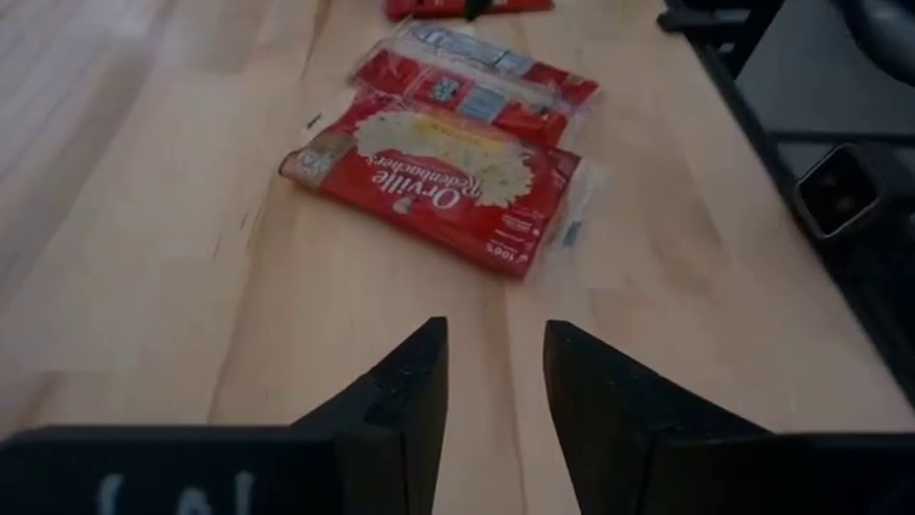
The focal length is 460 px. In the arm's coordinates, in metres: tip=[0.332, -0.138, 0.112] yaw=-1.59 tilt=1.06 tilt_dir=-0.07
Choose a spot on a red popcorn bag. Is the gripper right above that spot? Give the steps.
Red popcorn bag: pixel (465, 185)
Spot straight below the gripper: (464, 477)
Offset right in the picture ≈ -0.001 m
Offset up in the picture ≈ 0.154 m
Picture right, in the arm's axes = (cos(yaw), sin(yaw)) = (cos(-1.59), sin(-1.59)) = (-0.019, -1.000)
Picture up, in the arm's axes = (-sin(yaw), cos(yaw)) = (1.000, -0.019)
Move = offset right × picture right + offset up × picture up = -0.001 × (-0.019, -1.000) + 0.154 × (1.000, -0.019) = (0.154, -0.002) m
Goal = tip + move = (0.332, -0.138) + (0.154, -0.002) = (0.486, -0.140) m
Distance to move = √(0.154² + (-0.002)²) = 0.154 m
Lined up (within 0.02 m)? 0.154 ≥ 0.02, so no
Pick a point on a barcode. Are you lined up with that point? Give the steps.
Barcode: pixel (481, 106)
Spot straight below the gripper: (464, 477)
Offset right in the picture ≈ 0.010 m
Offset up in the picture ≈ 0.230 m
Picture right, in the arm's axes = (cos(yaw), sin(yaw)) = (cos(-1.59), sin(-1.59)) = (-0.019, -1.000)
Picture up, in the arm's axes = (-sin(yaw), cos(yaw)) = (1.000, -0.019)
Move = offset right × picture right + offset up × picture up = 0.010 × (-0.019, -1.000) + 0.230 × (1.000, -0.019) = (0.230, -0.014) m
Goal = tip + move = (0.332, -0.138) + (0.230, -0.014) = (0.562, -0.152) m
Distance to move = √(0.230² + (-0.014)²) = 0.230 m
Lined up (within 0.02 m)? 0.230 ≥ 0.02, so no
